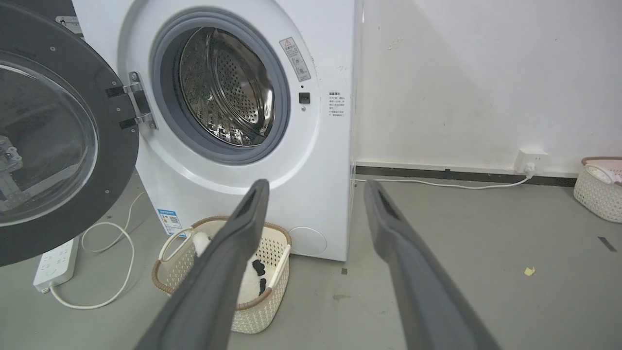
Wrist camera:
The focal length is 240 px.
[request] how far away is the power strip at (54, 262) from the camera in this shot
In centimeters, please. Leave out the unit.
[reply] 73.2
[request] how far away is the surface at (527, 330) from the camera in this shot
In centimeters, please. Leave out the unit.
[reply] 50.8
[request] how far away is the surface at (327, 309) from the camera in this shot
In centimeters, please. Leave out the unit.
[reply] 59.2
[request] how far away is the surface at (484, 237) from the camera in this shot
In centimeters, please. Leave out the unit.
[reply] 75.6
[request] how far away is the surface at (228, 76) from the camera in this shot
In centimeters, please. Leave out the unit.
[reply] 85.3
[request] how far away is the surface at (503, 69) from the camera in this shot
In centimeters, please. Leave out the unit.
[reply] 80.9
